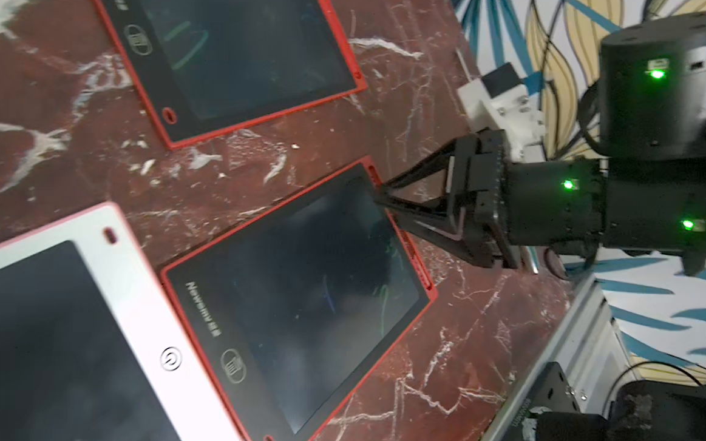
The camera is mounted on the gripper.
nearer the camera, point 664,401 or point 664,221:
point 664,221
spatial distance point 356,256 to the red-framed writing tablet at 309,301:
2.5 inches
far object point 356,256 vs point 655,265:
point 655,265
